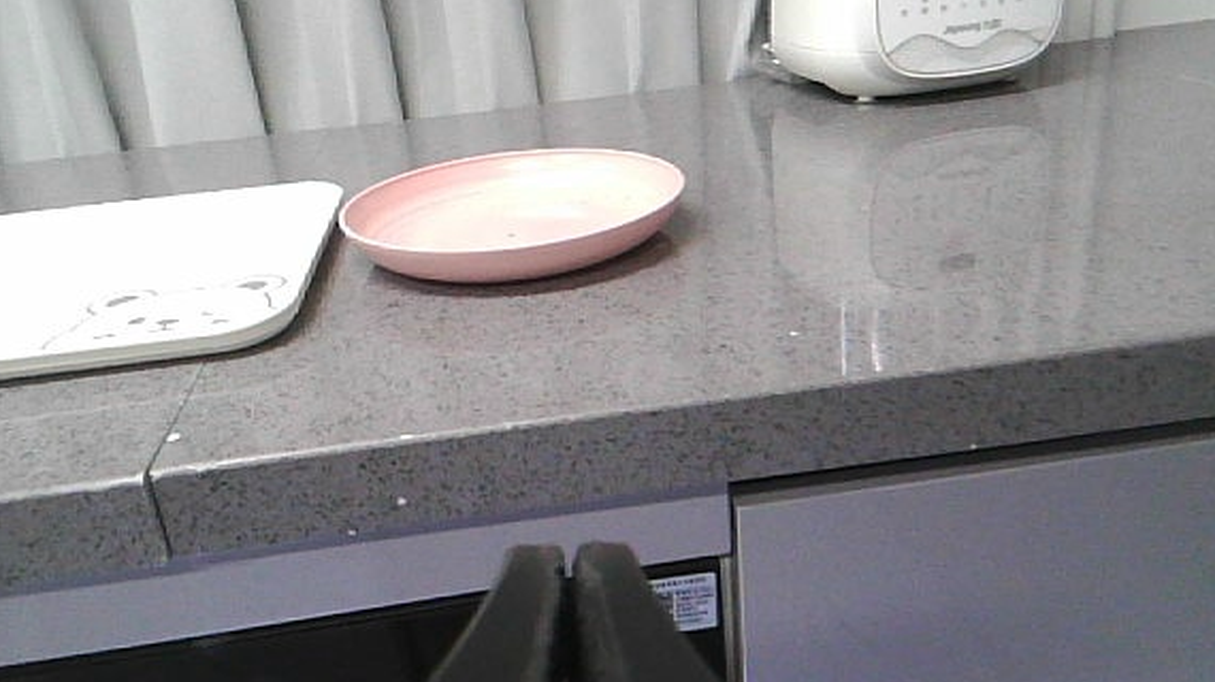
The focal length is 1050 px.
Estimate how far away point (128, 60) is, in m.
0.965
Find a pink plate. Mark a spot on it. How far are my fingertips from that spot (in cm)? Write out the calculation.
Where the fingertips would meet: pixel (571, 625), depth ≈ 12.0 cm
Pink plate: pixel (508, 216), depth ≈ 64.4 cm
Ahead = object depth - fingertip depth = 64.4 - 12.0 = 52.4 cm
Right of the fingertips ≈ -3.8 cm
Down from the fingertips ≈ -12.0 cm
Straight-line distance = √(ahead² + right² + down²) = √(52.4² + (-3.8)² + (-12.0)²) = 53.9 cm
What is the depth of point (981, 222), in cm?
56.9
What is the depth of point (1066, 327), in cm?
44.3
